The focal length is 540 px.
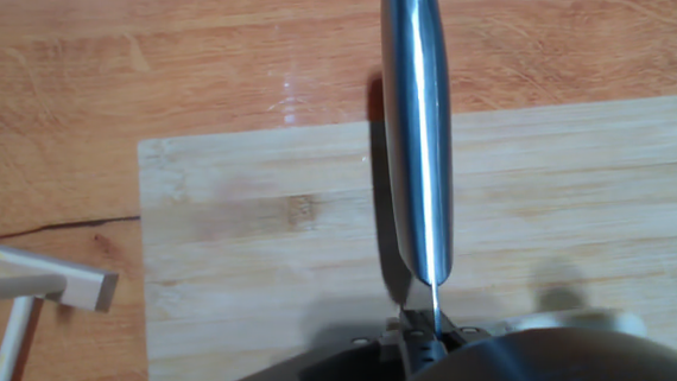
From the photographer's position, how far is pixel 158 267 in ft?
0.891

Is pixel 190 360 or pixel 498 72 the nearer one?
pixel 190 360

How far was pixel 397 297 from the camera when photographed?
27.3cm

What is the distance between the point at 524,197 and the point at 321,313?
12.1 centimetres

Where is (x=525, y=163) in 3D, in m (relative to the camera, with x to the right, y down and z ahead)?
(0.098, -0.014, 0.283)

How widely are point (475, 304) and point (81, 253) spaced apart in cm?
21.1

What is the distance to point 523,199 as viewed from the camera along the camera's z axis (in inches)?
11.04

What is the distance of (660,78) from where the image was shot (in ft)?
1.011

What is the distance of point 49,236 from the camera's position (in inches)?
11.43

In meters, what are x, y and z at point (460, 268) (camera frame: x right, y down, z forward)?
(0.062, 0.040, 0.275)

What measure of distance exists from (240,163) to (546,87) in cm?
17.6

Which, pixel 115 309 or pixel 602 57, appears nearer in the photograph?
pixel 115 309

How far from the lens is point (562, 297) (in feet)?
0.900

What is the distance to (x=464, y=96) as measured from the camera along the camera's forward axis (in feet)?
0.998

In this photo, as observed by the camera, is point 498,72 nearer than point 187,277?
No

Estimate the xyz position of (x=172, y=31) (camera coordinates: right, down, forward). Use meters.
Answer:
(-0.094, -0.090, 0.306)

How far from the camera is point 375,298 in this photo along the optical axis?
272mm

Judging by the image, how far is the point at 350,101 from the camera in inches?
11.92

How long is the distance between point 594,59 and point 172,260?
25.7cm

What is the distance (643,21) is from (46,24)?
0.339m

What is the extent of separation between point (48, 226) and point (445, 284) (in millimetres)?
215
